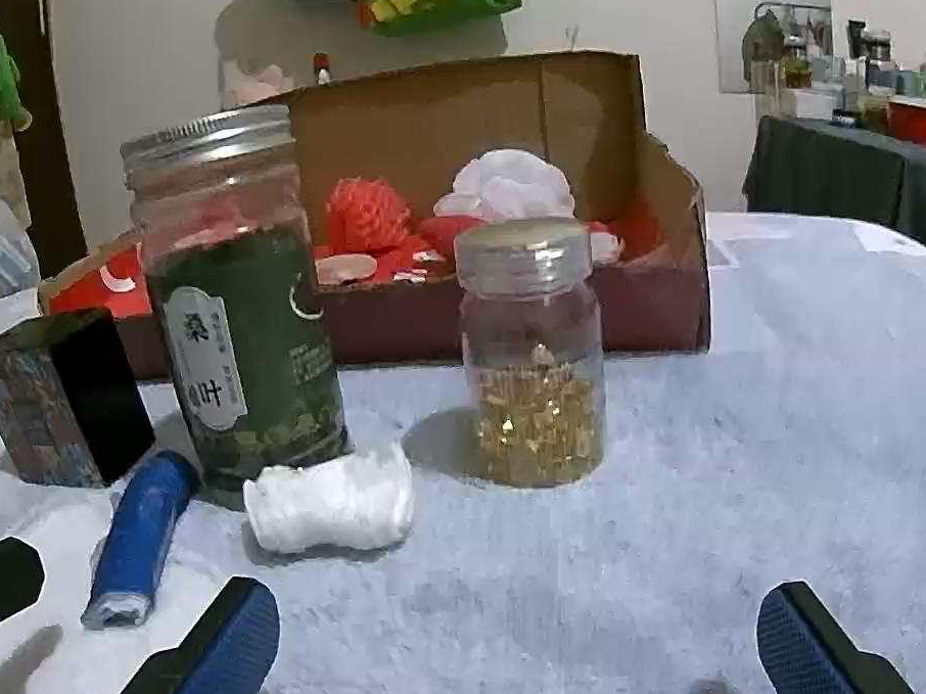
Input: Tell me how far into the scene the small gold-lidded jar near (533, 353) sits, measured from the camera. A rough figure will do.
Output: approximately 18 centimetres
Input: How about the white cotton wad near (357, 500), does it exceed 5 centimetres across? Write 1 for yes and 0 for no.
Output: 0
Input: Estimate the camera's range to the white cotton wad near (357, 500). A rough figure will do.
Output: approximately 17 centimetres
